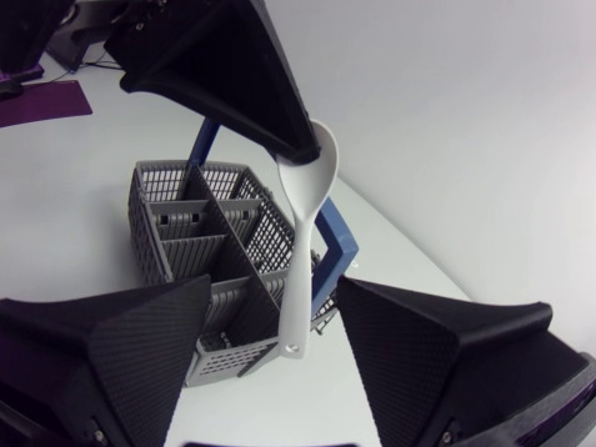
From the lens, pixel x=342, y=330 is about 0.387 m away.
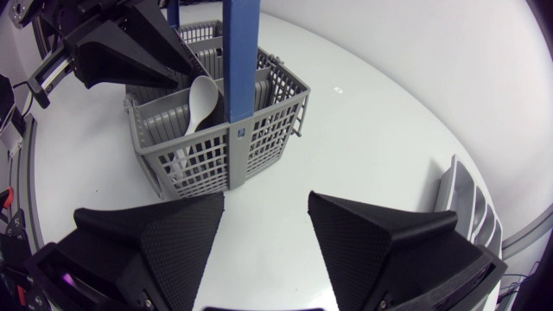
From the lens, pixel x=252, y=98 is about 0.125 m away.
